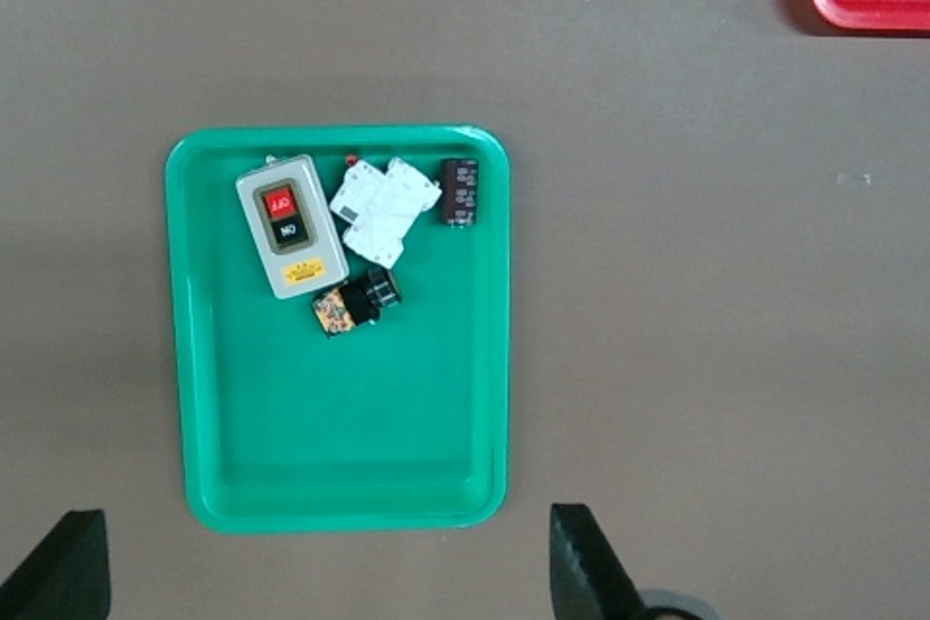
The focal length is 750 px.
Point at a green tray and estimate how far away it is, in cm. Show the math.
Position in the image: (336, 423)
Edge pixels: (336, 126), (344, 529)
Apparent span = sqrt((344 - 336)^2 + (529 - 126)^2) = 403 px
Actual span: about 33.1 cm
Distance = focal length * actual span / apparent span = 750 * 33.1 / 403 = 61.6 cm
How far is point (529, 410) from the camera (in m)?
0.64
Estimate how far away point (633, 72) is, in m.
0.59
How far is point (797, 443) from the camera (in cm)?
65.1
